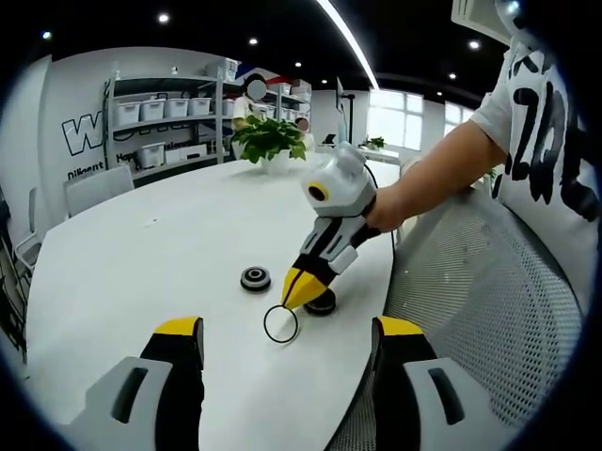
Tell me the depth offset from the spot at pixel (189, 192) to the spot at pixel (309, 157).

91 centimetres

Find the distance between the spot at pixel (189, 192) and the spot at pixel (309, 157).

116 centimetres

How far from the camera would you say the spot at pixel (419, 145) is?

418 centimetres

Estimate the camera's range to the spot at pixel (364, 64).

276 centimetres

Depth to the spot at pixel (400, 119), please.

419 centimetres

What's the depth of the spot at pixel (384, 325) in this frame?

9 centimetres

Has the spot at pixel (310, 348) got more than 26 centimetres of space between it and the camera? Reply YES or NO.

NO

